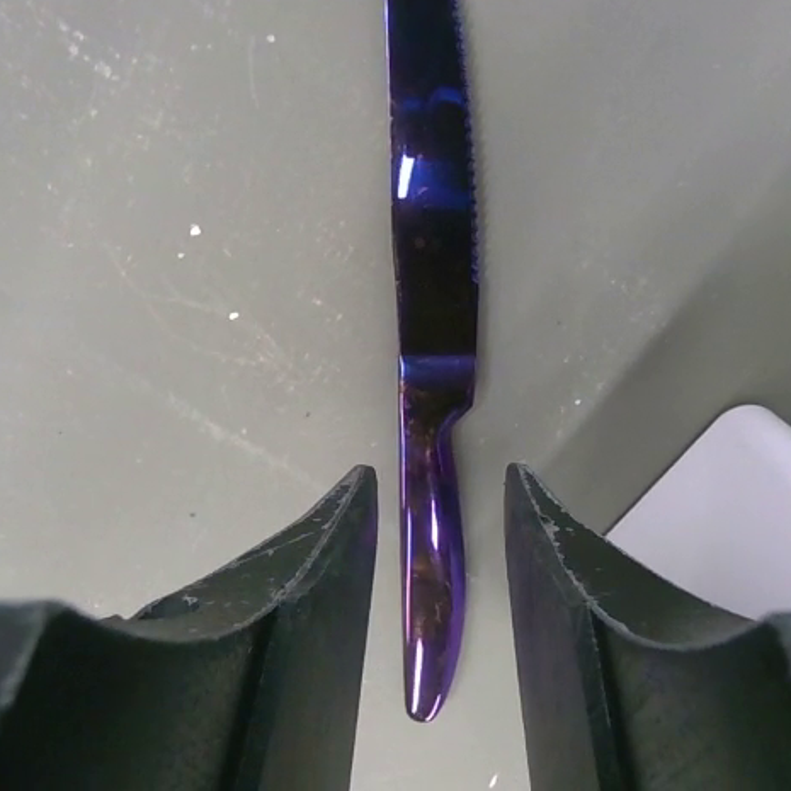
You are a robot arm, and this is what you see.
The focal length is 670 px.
[request] pointing line of jaws within 0.04 m of the dark blue-purple knife near [429, 97]
(Y/N)
[reply] N
[request] Tool tip moves 0.14 m along its heading. Still short of the dark blue-purple knife near [429, 97] afterwards? (Y/N)
[reply] N
